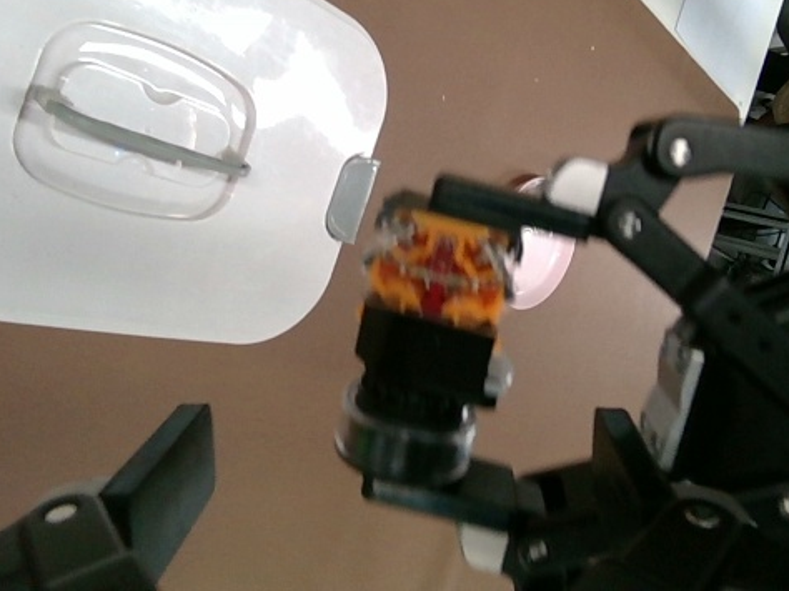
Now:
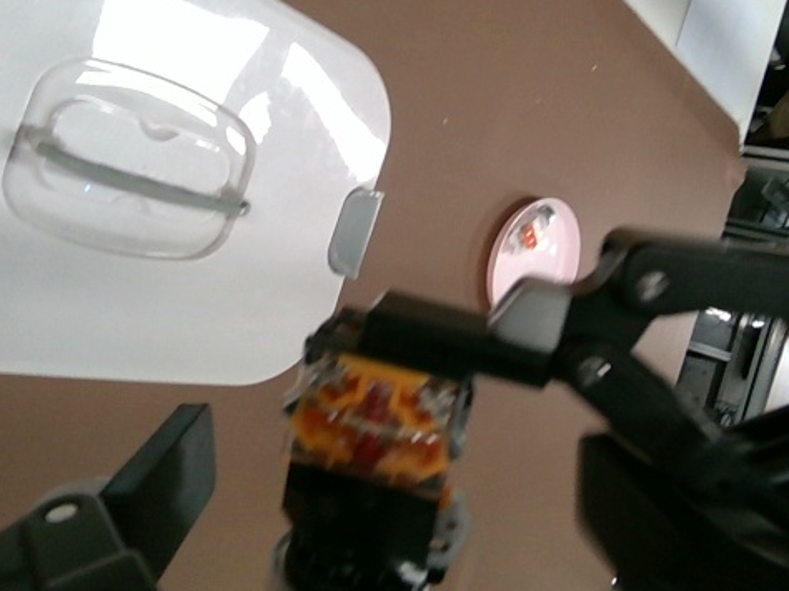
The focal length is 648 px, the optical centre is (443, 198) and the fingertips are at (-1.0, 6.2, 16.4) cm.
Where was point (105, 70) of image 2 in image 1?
[111, 34]
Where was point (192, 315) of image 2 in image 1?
[195, 273]
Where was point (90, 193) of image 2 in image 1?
[97, 153]
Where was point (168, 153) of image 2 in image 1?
[171, 116]
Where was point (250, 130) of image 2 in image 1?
[251, 97]
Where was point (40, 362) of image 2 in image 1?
[49, 313]
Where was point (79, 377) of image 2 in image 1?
[86, 329]
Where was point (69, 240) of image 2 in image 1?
[76, 197]
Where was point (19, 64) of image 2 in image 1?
[28, 25]
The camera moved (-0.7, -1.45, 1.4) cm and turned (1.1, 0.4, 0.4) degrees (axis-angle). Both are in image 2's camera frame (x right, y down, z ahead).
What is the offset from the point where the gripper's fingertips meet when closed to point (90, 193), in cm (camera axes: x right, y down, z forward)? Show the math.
Same point in image 1: (97, 153)
Lens distortion: small, but the parallax is too slight for a reliable depth
Estimated depth ≈ 33.1 cm
Right of the camera ≈ -18.2 cm
Down from the camera ≈ -0.2 cm
Offset = (right, down, depth) - fingertips = (-18.2, -0.2, 33.1) - (-1.0, 6.2, 16.4) = (-17.2, -6.4, 16.7) cm
If I closed now, would that point be between the fingertips? no
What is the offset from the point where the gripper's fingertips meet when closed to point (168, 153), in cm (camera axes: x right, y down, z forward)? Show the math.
Same point in image 1: (171, 116)
Lens distortion: small, but the parallax is too slight for a reliable depth
Estimated depth ≈ 35.6 cm
Right of the camera = (x - centre x) × depth / focal length = (168 - 443) × 35.6 / 648 = -15.1 cm
Down from the camera = (y - centre y) × depth / focal length = (153 - 198) × 35.6 / 648 = -2.5 cm
Offset = (right, down, depth) - fingertips = (-15.1, -2.5, 35.6) - (-1.0, 6.2, 16.4) = (-14.1, -8.7, 19.2) cm
If I closed now, would that point be between the fingertips? no
